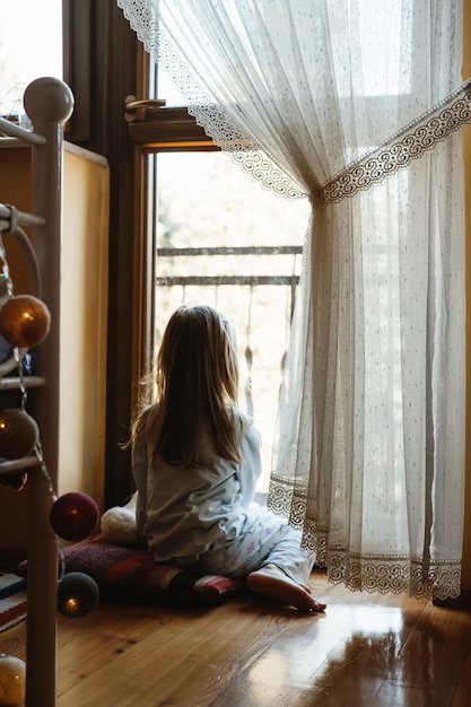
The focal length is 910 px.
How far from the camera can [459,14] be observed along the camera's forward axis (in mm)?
1880

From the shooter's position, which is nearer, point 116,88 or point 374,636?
point 374,636

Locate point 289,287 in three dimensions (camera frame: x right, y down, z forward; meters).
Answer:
(0.15, -0.18, 2.46)

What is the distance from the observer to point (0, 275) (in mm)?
1334

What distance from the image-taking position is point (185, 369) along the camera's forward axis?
222cm

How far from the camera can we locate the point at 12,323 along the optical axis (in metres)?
1.21

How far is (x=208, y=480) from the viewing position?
2172 mm

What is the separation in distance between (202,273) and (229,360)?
14.4 inches

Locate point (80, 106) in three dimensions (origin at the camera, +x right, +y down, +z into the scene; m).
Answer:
(-0.43, -0.68, 2.52)

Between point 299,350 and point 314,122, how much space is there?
1.61ft

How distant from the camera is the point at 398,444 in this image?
6.24ft

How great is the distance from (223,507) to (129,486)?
0.43m

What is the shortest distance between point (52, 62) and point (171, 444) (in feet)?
3.75

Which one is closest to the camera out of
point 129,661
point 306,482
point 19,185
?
point 129,661

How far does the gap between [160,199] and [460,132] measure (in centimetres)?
93

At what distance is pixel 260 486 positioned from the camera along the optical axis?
8.25 feet

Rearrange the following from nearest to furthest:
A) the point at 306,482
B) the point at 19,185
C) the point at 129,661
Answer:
the point at 129,661
the point at 306,482
the point at 19,185

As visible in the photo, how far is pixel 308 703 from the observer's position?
4.74 feet

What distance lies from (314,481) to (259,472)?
365mm

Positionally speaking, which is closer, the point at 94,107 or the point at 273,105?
the point at 273,105

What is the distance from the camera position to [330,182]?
6.30 ft

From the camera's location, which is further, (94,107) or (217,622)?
(94,107)

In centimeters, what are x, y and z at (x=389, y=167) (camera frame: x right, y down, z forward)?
(32, -38, 187)
